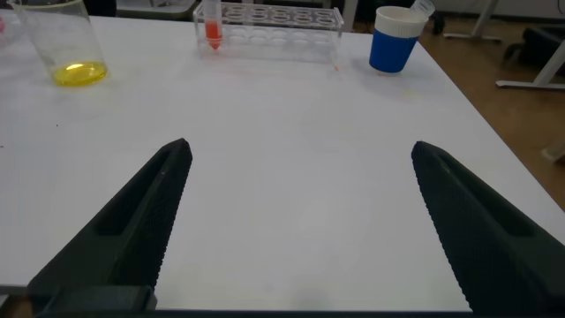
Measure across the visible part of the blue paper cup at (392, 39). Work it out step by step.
Physical size ~ 6.5 cm
Edges: (374, 32), (412, 47)
Size in the image = sqrt((412 - 374)**2 + (47 - 32)**2) = 41 px
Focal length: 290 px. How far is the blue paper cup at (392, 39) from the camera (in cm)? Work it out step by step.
Distance from the camera = focal length * physical size / size in the image = 290 * 6.5 / 41 = 46.0 cm
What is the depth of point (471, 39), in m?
2.723
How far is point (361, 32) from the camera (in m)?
2.700
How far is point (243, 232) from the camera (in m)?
0.260
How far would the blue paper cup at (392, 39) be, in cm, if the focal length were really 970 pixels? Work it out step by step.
Distance from the camera = focal length * physical size / size in the image = 970 * 6.5 / 41 = 153.8 cm
